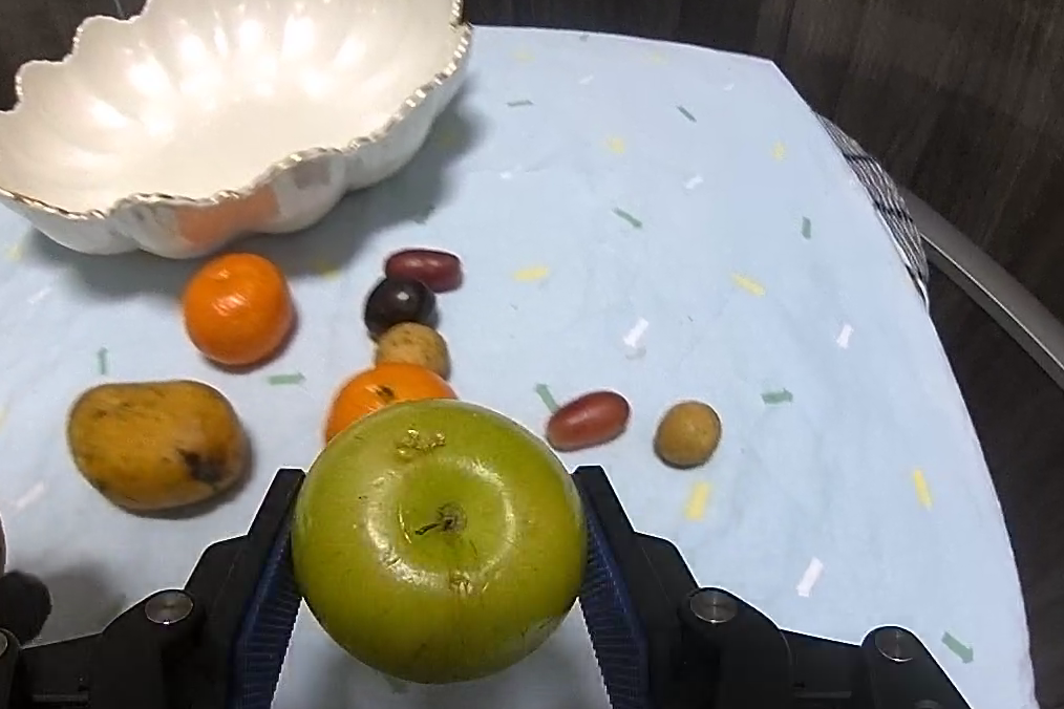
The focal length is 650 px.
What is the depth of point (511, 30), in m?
0.449
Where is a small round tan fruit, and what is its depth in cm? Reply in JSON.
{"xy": [687, 435], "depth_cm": 20.0}
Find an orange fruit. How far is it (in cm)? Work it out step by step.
Pixel: (238, 307)
Endpoints: (225, 254), (250, 365)
Size in the image = sqrt((250 - 225)**2 + (365 - 254)**2) = 114 px
Actual size ~ 4.6 cm
Distance from the camera = focal length * actual size / size in the image = 650 * 4.6 / 114 = 26.2 cm
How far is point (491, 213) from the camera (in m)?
0.308
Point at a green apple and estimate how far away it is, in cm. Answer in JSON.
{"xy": [437, 520], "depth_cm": 8.6}
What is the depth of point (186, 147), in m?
0.364
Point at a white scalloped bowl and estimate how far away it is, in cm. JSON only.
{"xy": [232, 109], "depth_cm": 39.1}
